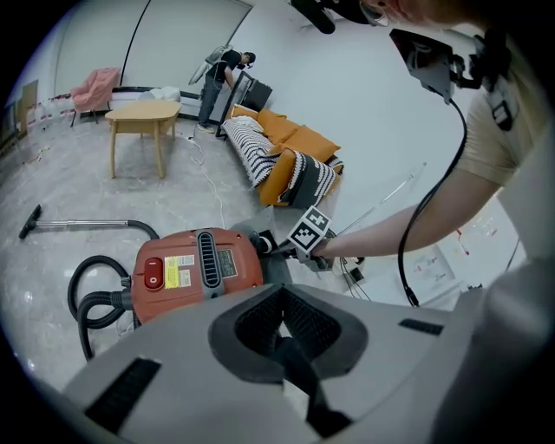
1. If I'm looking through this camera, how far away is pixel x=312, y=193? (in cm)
98 centimeters.
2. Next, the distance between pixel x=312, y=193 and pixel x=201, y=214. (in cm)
80 centimeters.
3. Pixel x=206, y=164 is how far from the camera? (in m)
1.16 meters.
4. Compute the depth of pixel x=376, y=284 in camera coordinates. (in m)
0.71 meters.
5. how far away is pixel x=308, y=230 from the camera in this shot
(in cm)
28 centimeters.
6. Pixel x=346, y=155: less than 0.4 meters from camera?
Nope.
